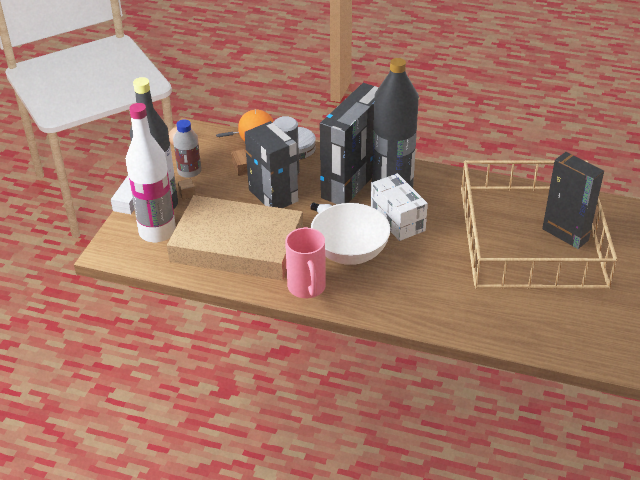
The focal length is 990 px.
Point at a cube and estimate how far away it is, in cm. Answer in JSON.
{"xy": [186, 188], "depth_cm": 209.3}
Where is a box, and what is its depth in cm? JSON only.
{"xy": [347, 146], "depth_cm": 198.9}
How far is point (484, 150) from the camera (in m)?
3.683
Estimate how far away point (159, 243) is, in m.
2.007
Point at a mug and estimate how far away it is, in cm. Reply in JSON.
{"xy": [305, 266], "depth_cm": 183.0}
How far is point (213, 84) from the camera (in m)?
4.039
